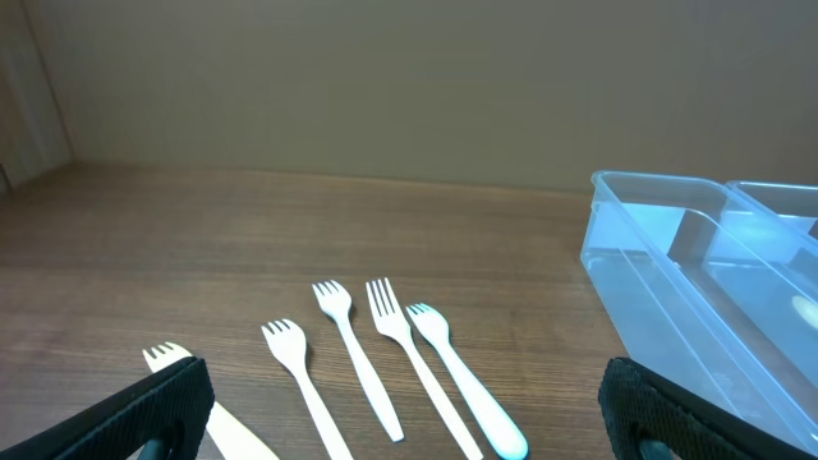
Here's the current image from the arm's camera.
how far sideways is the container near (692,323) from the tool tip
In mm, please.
177 right

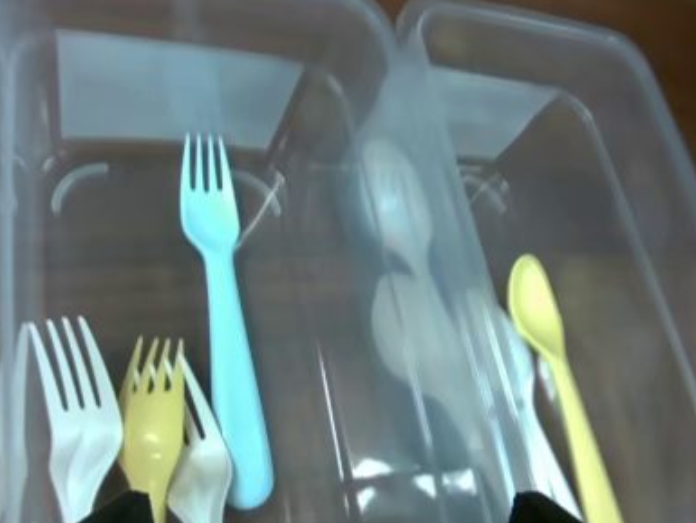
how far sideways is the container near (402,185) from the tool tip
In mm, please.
27 right

